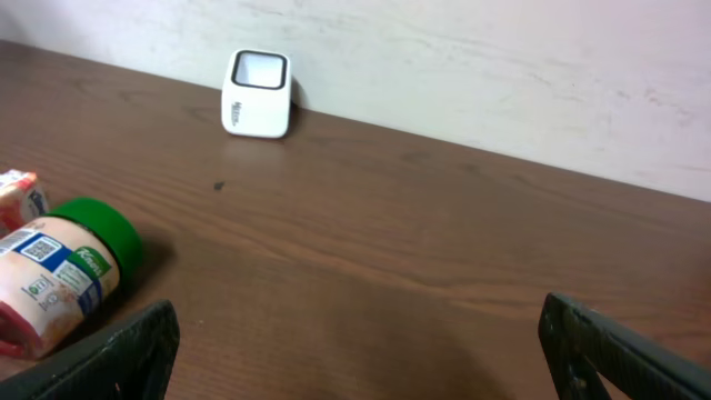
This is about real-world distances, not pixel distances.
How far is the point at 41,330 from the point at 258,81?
0.381m

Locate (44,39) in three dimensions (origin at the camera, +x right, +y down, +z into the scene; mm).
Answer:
(-552, -285, 641)

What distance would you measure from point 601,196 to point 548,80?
7.36 inches

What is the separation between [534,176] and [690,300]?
0.778 ft

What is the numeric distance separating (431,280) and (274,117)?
0.980 feet

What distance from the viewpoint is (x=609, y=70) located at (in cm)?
51.1

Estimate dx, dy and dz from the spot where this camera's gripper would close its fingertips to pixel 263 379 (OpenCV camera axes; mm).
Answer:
(-56, 81, 135)

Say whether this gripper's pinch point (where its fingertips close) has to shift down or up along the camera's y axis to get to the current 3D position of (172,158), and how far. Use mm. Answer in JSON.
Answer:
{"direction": "up", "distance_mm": 82}

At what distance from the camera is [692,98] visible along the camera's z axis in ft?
1.680

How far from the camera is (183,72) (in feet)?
2.055

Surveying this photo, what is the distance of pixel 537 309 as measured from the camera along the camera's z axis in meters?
0.317

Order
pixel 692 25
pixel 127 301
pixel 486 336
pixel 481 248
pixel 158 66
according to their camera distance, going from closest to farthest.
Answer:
pixel 127 301, pixel 486 336, pixel 481 248, pixel 692 25, pixel 158 66

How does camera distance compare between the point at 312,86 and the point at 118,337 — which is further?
the point at 312,86

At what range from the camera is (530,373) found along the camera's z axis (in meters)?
0.263

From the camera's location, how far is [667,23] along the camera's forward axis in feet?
1.554

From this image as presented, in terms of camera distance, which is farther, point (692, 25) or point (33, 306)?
point (692, 25)

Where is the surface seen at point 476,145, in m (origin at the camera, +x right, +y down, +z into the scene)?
(0.207, -0.089, 0.602)

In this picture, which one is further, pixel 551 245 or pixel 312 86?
pixel 312 86

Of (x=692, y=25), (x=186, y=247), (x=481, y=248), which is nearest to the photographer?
(x=186, y=247)

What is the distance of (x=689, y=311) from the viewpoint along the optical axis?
1.131ft

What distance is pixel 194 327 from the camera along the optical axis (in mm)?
251

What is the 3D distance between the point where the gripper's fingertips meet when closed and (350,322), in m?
0.190

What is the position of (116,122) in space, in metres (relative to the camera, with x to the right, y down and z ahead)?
(-0.310, -0.099, 0.469)

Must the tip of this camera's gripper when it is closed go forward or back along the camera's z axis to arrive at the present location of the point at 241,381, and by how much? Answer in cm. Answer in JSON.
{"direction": "forward", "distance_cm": 13.1}

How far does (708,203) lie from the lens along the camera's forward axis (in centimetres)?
56.0

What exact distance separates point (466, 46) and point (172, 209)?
45.1 centimetres

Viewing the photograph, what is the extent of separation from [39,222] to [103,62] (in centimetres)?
55.7
